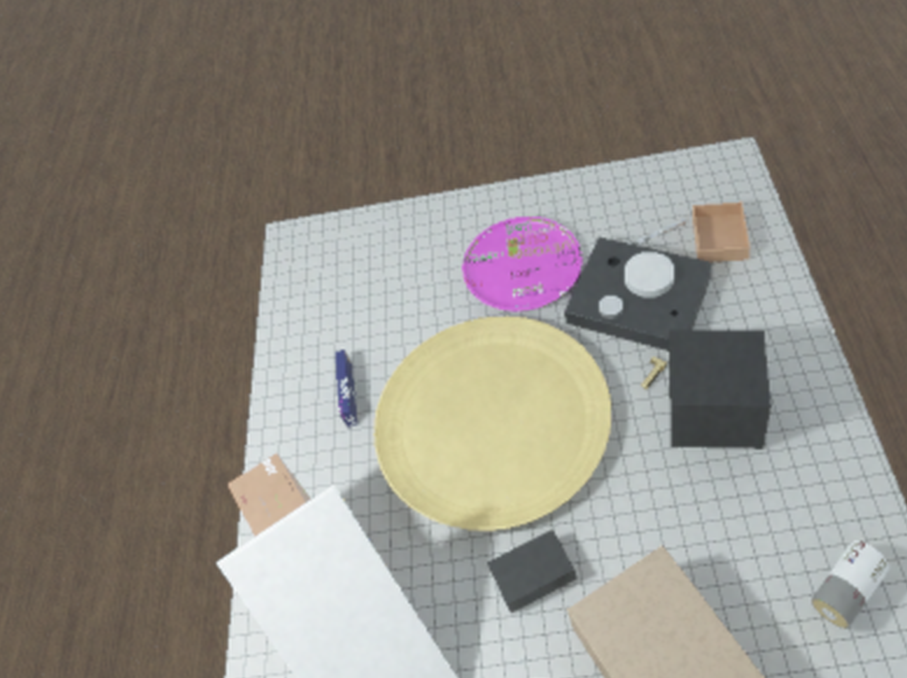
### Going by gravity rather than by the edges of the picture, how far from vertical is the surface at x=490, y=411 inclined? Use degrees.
about 90 deg

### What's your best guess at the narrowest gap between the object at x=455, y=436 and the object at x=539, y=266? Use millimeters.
about 15mm

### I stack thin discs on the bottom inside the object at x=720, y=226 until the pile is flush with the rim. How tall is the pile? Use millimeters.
about 18mm

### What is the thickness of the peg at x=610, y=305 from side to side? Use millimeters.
about 24mm

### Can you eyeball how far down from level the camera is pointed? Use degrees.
about 54 deg

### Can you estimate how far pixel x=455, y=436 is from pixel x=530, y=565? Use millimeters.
about 154mm

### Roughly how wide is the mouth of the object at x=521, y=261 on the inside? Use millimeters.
about 126mm

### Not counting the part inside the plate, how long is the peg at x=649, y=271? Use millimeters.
about 10mm

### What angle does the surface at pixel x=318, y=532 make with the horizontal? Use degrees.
about 49 deg

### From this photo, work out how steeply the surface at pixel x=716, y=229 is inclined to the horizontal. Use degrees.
about 0 deg

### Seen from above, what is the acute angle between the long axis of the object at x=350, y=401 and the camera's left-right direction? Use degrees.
about 81 deg

